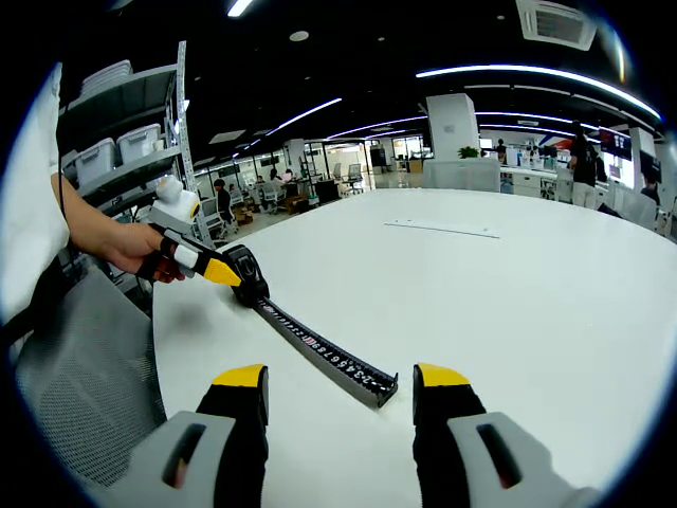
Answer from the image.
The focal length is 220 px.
Prompt: Distance to the spot at pixel column 440, row 130 exceeds distance to the spot at pixel column 480, row 165 by how much?
Response: 124.9 inches

Prompt: Find the depth of the spot at pixel column 432, row 296.
Response: 10.4 inches

Prompt: Find the distance between the spot at pixel column 273, row 308 and the camera.
Response: 11.3 inches

Prompt: Estimate the camera's range to the spot at pixel column 308, row 271.
Response: 15.5 inches

Prompt: Which of the spot at pixel column 460, row 182 and the spot at pixel column 250, row 354 is at the front, depth-wise?
Response: The spot at pixel column 250, row 354

Prompt: I want to know how far the spot at pixel column 440, row 130 is from the spot at pixel column 480, row 165.
Response: 169.1 inches

